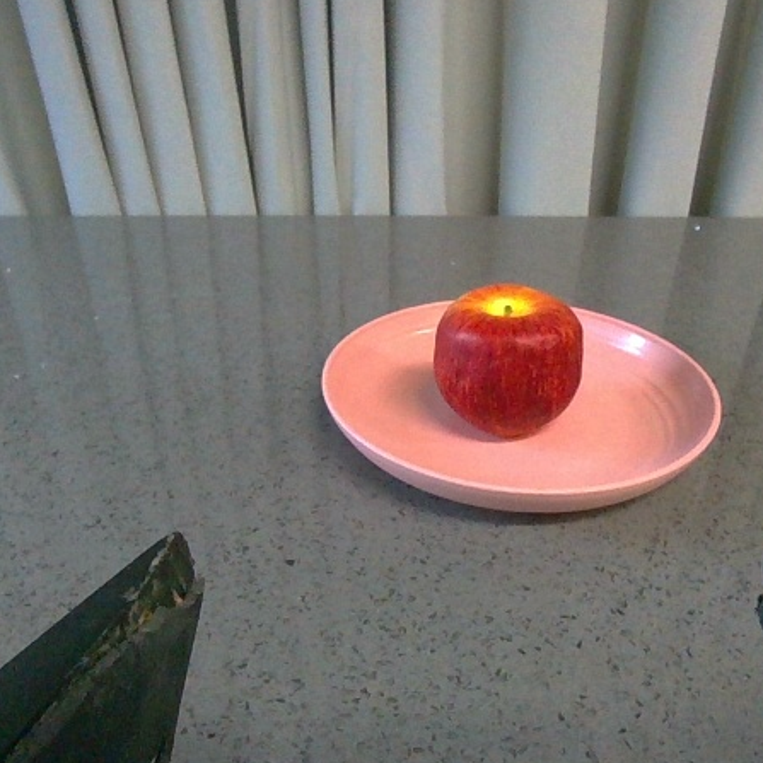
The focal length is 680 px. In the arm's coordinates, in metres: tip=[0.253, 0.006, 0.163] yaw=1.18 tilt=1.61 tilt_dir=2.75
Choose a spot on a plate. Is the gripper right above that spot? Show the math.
Plate: at (642, 415)
Where the gripper would land: below the picture
Error right in the picture ≈ 0.116 m
Error up in the picture ≈ 0.226 m
Picture right, in the arm's axes = (cos(yaw), sin(yaw)) = (cos(1.18), sin(1.18)) = (0.381, 0.925)
Picture up, in the arm's axes = (-sin(yaw), cos(yaw)) = (-0.925, 0.381)
Move = error right * picture right + error up * picture up = 0.116 * (0.381, 0.925) + 0.226 * (-0.925, 0.381) = (-0.165, 0.193) m
Goal = tip + move = (0.253, 0.006) + (-0.165, 0.193) = (0.088, 0.199) m
Length of the move = sqrt((-0.165)^2 + 0.193^2) = 0.254 m
Lined up (within 0.02 m)? 0.254 >= 0.02, so no
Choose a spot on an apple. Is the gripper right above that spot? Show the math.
Apple: at (511, 338)
Where the gripper would land: below the picture
Error right in the picture ≈ 0.038 m
Error up in the picture ≈ 0.196 m
Picture right, in the arm's axes = (cos(yaw), sin(yaw)) = (cos(1.18), sin(1.18)) = (0.381, 0.925)
Picture up, in the arm's axes = (-sin(yaw), cos(yaw)) = (-0.925, 0.381)
Move = error right * picture right + error up * picture up = 0.038 * (0.381, 0.925) + 0.196 * (-0.925, 0.381) = (-0.167, 0.110) m
Goal = tip + move = (0.253, 0.006) + (-0.167, 0.110) = (0.086, 0.116) m
Length of the move = sqrt((-0.167)^2 + 0.110^2) = 0.200 m
Lined up (within 0.02 m)? 0.200 >= 0.02, so no
